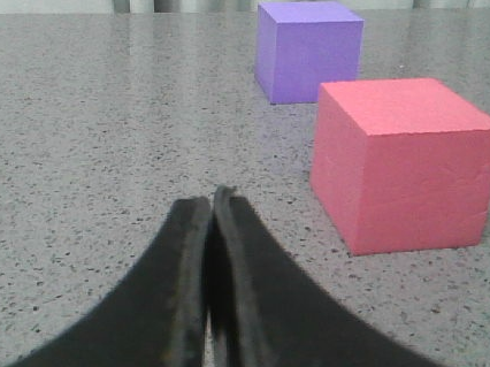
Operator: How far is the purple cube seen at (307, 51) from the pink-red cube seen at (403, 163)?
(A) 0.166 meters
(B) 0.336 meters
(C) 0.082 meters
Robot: A
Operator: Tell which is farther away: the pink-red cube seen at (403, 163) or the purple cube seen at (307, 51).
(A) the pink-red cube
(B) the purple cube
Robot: B
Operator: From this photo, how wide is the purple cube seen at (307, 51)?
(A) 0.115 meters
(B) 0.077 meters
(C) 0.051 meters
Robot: B
